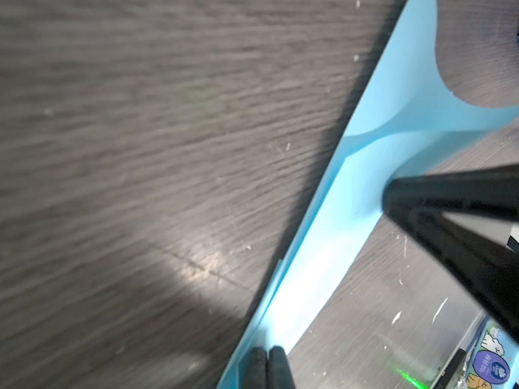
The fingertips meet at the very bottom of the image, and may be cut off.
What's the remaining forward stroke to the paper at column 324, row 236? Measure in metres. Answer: Something like 0.026 meters.
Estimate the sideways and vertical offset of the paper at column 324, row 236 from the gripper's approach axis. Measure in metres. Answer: Go 0.025 meters right and 0.036 meters up.
